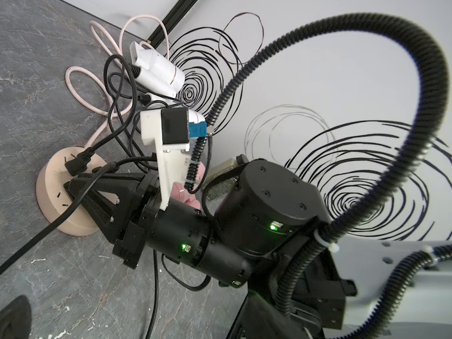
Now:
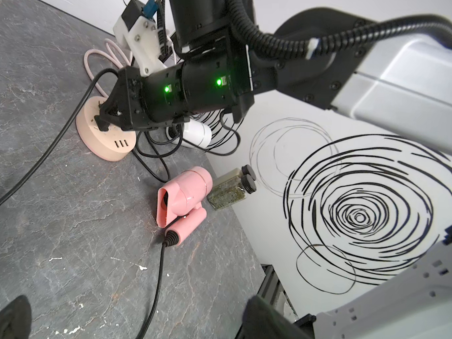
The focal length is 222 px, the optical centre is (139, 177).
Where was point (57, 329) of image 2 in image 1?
[41, 335]
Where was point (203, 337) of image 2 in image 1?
[197, 332]
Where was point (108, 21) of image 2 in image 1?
[95, 3]
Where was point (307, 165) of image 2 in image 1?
[302, 153]
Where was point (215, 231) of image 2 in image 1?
hidden
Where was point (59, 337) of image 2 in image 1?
out of view
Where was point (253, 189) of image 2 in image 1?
hidden
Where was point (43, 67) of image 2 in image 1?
[23, 53]
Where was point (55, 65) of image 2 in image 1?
[36, 51]
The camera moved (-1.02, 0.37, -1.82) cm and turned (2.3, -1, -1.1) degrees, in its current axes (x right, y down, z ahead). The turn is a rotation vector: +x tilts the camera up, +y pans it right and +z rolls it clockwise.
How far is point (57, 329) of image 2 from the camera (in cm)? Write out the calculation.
In image 1: (41, 335)
Lens distortion: small, but non-square pixels can throw off triangulation
Depth: about 23.0 cm
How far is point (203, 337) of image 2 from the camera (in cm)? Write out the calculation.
In image 1: (197, 332)
Lens distortion: small, but non-square pixels can throw off triangulation
Depth: about 35.9 cm
